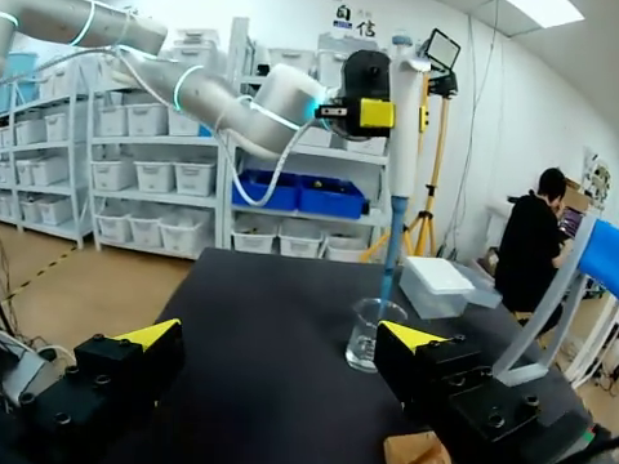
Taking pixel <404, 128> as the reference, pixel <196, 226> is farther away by 1.6 m.
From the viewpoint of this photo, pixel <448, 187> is 2.3 m away.
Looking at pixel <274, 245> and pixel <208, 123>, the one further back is pixel <274, 245>.
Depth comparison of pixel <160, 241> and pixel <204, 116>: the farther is pixel <160, 241>.
